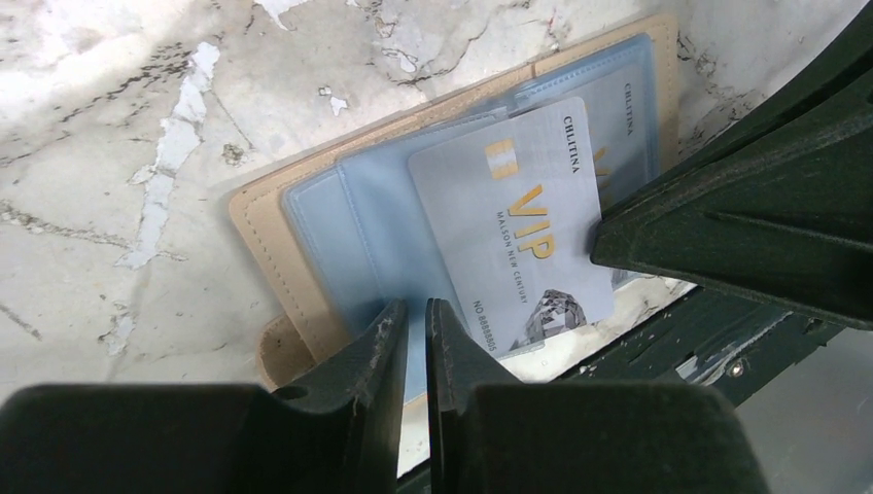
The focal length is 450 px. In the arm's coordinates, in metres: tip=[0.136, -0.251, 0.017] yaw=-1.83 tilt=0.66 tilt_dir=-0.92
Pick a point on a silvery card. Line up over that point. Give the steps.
Silvery card: pixel (504, 180)
Spot straight below the gripper: (409, 298)
Offset right in the picture ≈ 0.028 m
Offset up in the picture ≈ 0.042 m
Picture right, in the arm's axes = (cos(yaw), sin(yaw)) = (cos(-1.83), sin(-1.83)) = (-0.256, -0.967)
Picture up, in the arm's axes = (-sin(yaw), cos(yaw)) = (0.967, -0.256)
Move = offset right × picture right + offset up × picture up = 0.028 × (-0.256, -0.967) + 0.042 × (0.967, -0.256) = (0.033, -0.038) m
Target = tip + move = (0.136, -0.251) + (0.033, -0.038) = (0.169, -0.289) m
Distance to move = √(0.033² + (-0.038)²) = 0.050 m
Lined up before moving (within 0.02 m)? 0.050 ≥ 0.02, so no
